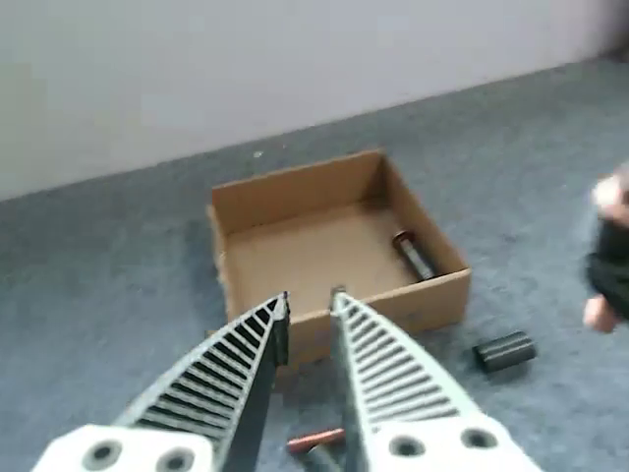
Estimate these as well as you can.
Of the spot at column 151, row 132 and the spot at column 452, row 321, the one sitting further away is the spot at column 151, row 132.
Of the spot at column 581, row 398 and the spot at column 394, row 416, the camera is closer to the spot at column 394, row 416.
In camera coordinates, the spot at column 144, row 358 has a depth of 31.5 centimetres.
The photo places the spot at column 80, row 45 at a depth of 39.9 centimetres.
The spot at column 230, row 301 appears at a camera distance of 27.7 centimetres.
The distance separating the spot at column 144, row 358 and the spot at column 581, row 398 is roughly 28.2 centimetres.
